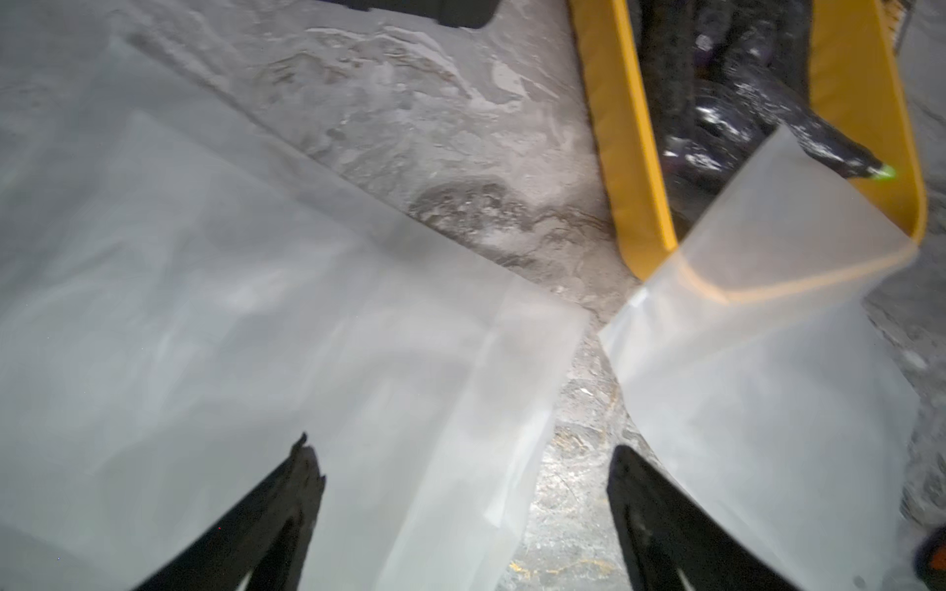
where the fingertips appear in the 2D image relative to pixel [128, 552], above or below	above
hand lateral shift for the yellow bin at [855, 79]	right by 32.1 cm
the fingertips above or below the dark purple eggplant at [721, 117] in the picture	below
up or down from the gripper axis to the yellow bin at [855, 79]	up
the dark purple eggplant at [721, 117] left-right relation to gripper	right
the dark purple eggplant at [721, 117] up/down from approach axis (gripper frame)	up by 7.7 cm
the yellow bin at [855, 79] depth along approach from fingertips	24.9 cm
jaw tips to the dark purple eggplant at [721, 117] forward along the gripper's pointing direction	22.7 cm
